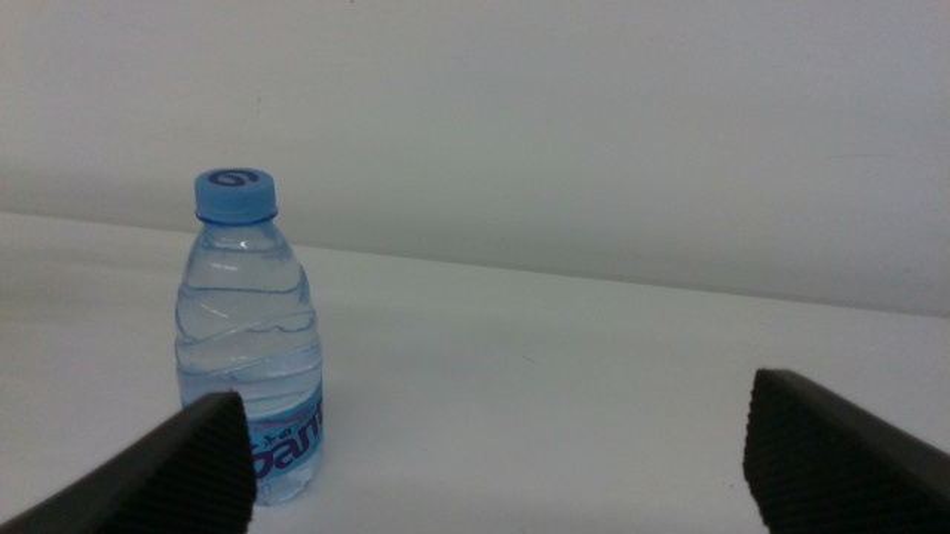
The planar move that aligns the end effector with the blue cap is 0.102 meters to the left and 0.005 meters up.
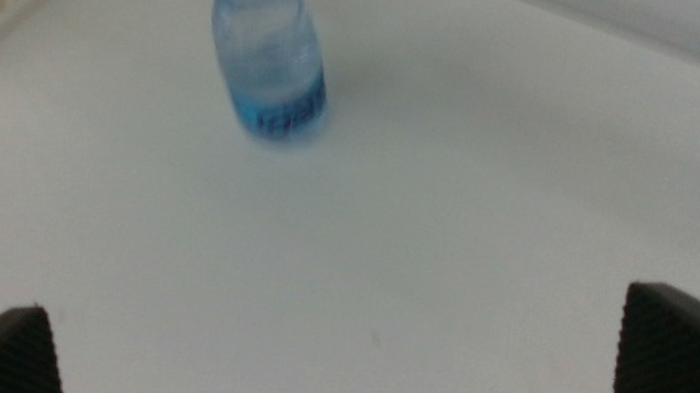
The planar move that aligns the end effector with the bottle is 0.032 meters to the left and 0.000 meters up.
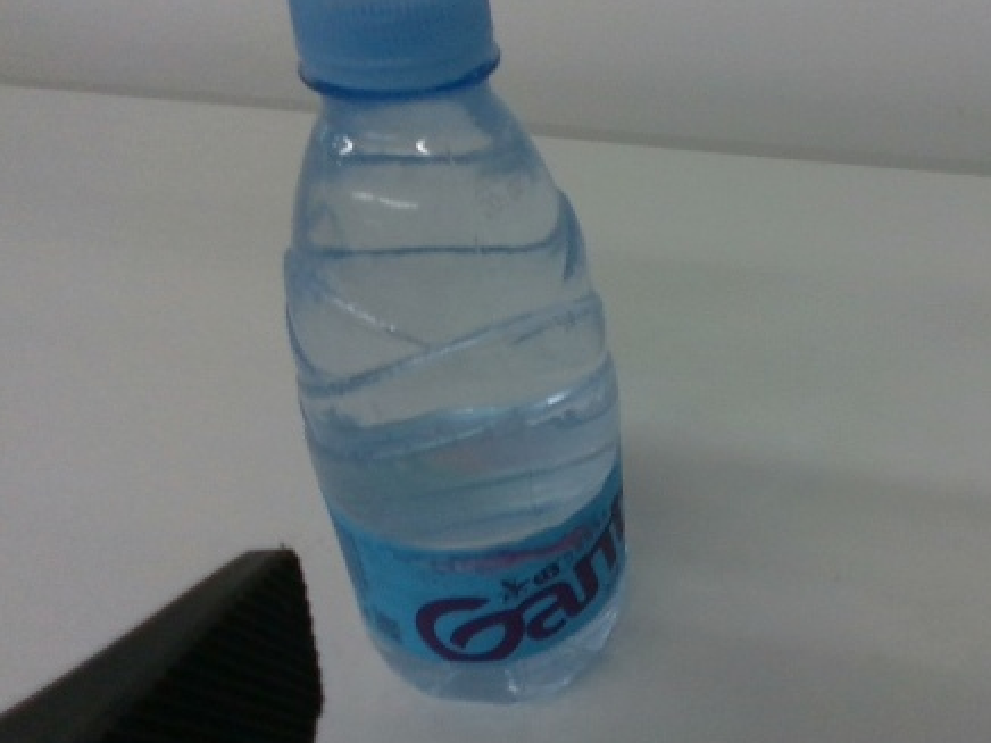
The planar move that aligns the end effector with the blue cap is 0.046 meters to the left and 0.068 meters up.
